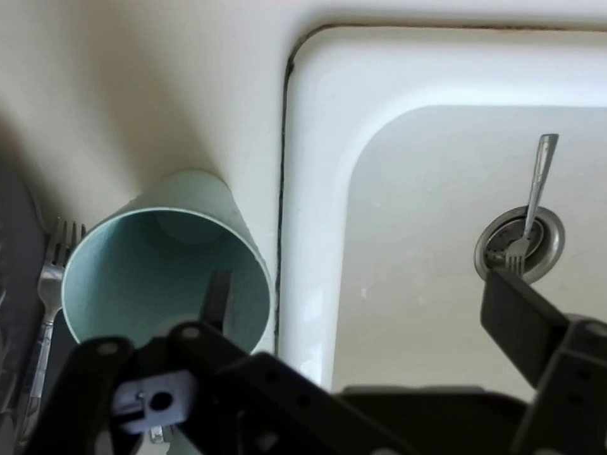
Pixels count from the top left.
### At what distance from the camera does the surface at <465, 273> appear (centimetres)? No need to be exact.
58

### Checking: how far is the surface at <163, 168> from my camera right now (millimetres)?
291

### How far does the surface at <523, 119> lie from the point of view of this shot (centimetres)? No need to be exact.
50

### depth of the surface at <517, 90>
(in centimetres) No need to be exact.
30

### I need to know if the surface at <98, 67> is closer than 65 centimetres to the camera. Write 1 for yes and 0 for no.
1

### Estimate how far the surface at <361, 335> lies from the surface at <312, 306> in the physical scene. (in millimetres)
270

